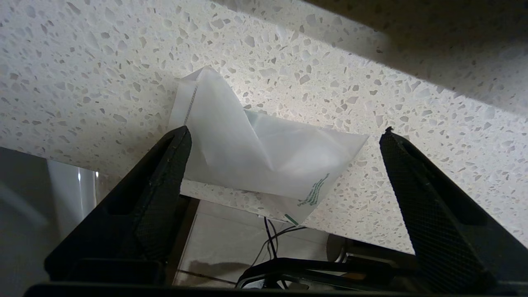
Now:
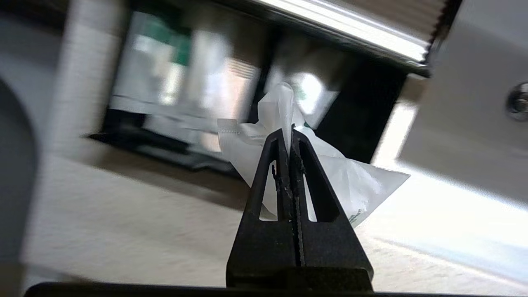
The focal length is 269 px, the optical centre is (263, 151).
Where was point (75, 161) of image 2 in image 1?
out of view
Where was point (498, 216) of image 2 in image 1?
out of view
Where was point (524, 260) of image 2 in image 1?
out of view
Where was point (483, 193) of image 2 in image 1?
out of view
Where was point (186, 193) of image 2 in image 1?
[260, 15]
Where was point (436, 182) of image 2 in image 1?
out of view
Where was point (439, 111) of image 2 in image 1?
out of view
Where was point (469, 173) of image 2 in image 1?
out of view
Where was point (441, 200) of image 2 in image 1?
out of view
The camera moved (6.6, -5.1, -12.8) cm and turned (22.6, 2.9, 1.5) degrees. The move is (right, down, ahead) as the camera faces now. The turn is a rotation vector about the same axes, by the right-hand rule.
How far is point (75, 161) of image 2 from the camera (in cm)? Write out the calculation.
In image 1: out of view, so can't triangulate
Depth ≈ 25.1 cm
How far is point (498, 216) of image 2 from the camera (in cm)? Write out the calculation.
In image 1: out of view, so can't triangulate
Depth ≈ 42.5 cm
